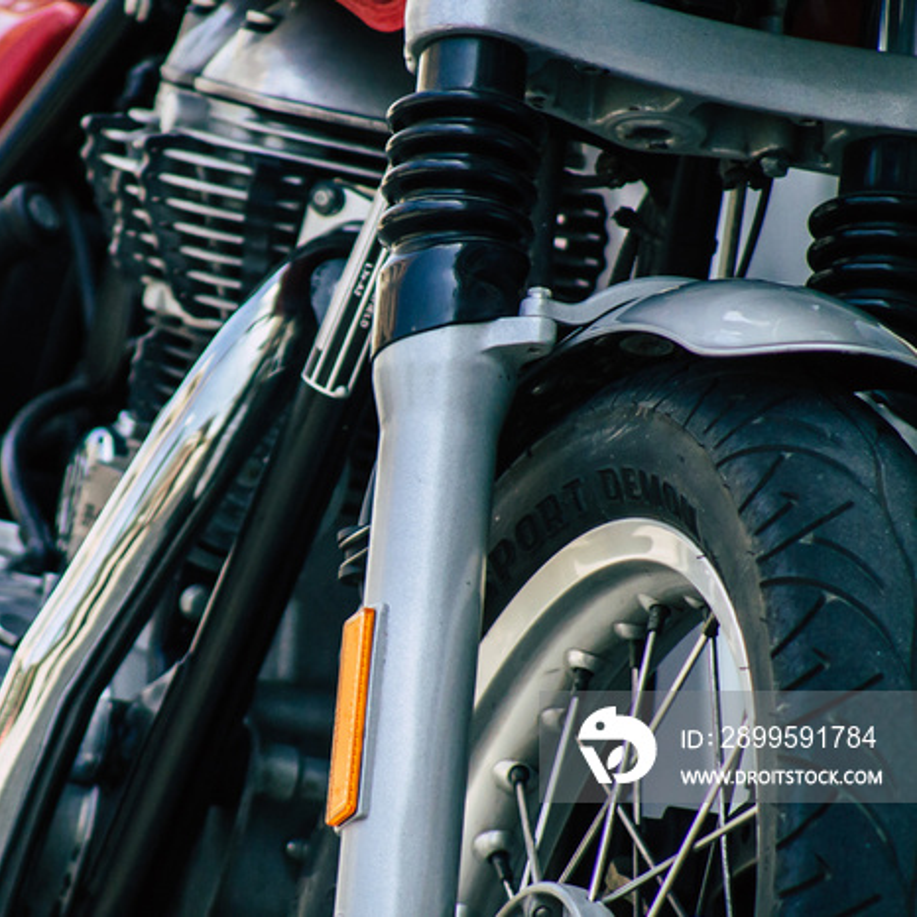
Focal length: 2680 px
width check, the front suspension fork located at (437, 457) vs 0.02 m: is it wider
yes
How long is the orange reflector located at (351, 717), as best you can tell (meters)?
Around 0.115 m long.
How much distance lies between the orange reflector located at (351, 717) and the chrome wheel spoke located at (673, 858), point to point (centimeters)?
About 18.6 cm, straight-line.
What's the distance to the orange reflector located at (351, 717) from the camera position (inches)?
The orange reflector located at (351, 717) sits about 55.2 in away.
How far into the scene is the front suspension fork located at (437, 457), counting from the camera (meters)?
I'd say 1.388 m.
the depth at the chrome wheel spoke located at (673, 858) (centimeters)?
140.8 cm from the camera.
